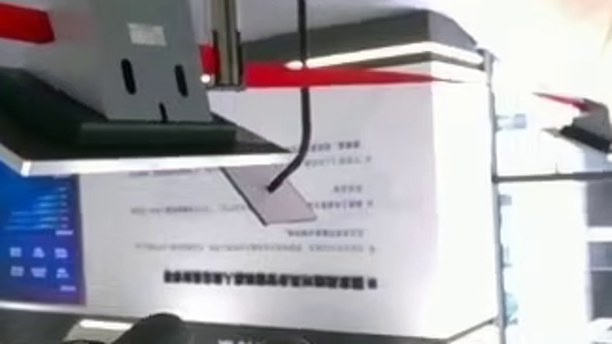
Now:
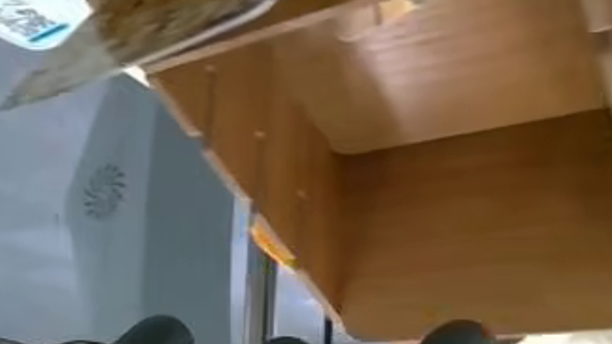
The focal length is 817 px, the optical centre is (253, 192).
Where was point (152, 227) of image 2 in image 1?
out of view
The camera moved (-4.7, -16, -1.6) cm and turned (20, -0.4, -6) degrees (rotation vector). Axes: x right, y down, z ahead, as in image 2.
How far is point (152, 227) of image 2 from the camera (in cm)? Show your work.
In image 1: out of view, so can't triangulate
Estimated depth ≈ 118.3 cm
